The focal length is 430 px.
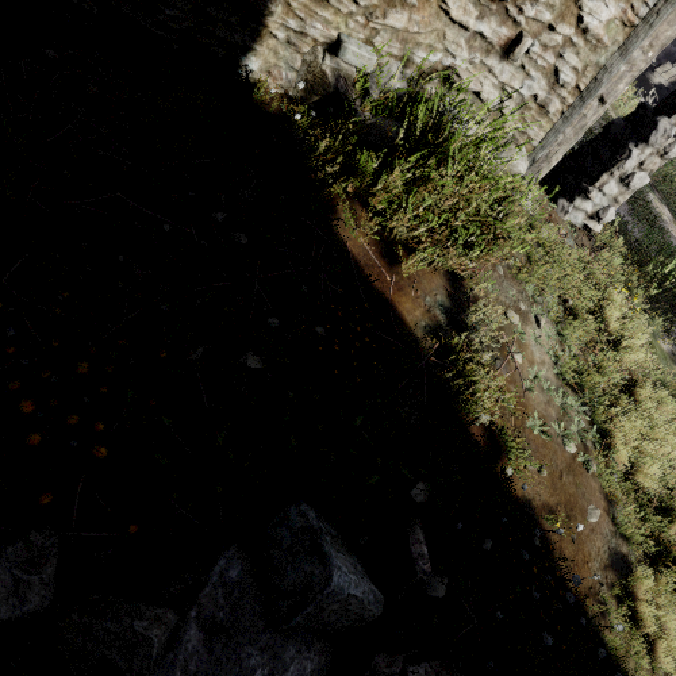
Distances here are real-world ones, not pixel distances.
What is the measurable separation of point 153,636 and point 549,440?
2837 millimetres

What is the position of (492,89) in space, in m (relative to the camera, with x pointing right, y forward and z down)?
(1.37, 3.96, -2.19)

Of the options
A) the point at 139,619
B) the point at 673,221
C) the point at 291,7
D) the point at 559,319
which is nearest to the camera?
the point at 139,619

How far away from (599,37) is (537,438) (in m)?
3.43

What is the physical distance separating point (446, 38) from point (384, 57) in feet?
1.65

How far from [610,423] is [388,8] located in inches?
144

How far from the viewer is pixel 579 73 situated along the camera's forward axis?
4057 mm

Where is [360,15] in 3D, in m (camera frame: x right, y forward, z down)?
(0.16, 3.20, -2.30)

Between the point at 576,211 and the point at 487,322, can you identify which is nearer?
the point at 487,322

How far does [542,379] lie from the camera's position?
11.5 feet

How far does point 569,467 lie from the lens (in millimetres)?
3245

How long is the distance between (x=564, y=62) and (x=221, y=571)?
15.4 feet

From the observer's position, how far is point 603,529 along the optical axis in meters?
3.16

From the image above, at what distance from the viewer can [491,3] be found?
337 cm

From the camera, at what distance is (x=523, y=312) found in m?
3.86

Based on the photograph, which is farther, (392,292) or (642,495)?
(642,495)

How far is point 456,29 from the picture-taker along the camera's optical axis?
3.45 metres

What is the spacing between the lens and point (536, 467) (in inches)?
118

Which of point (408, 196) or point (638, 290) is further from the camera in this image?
point (638, 290)

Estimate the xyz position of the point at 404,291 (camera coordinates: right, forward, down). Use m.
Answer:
(0.49, 3.17, -0.33)

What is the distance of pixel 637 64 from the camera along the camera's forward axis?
4.01 meters

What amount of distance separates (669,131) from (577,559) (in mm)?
4516

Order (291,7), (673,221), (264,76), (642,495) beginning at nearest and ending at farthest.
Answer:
(291,7) < (264,76) < (642,495) < (673,221)
